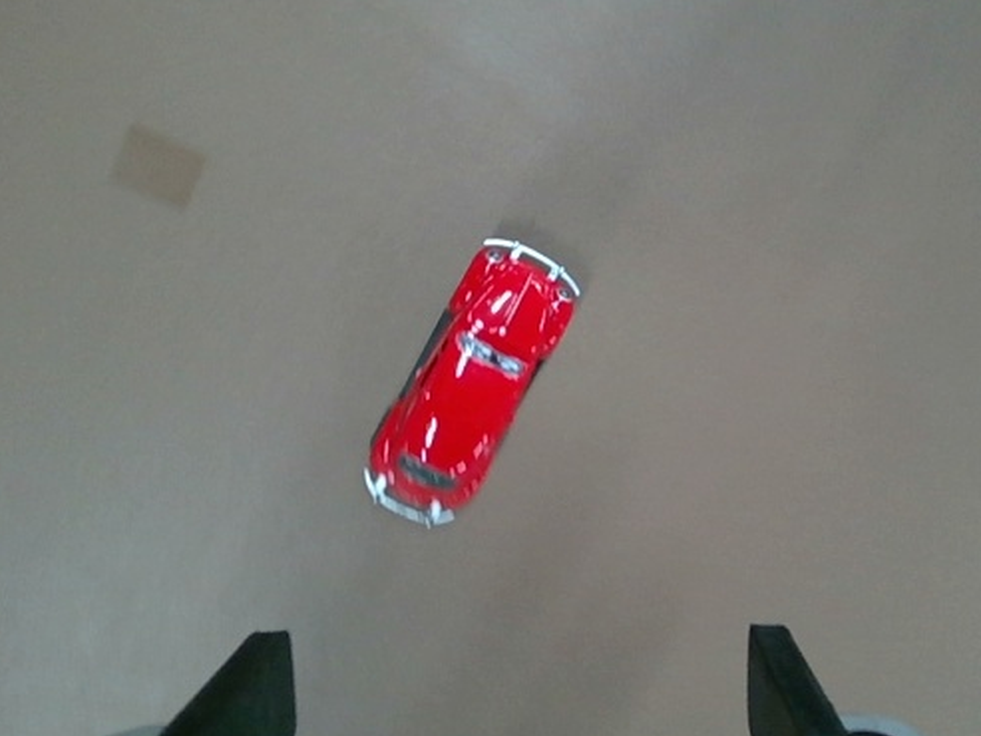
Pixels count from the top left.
Input: Find the true width of the car. (in cm) Answer in JSON.
Output: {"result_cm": 4.2}
Input: Please, the length of the car? (in cm) Answer in JSON.
Output: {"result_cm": 12.1}
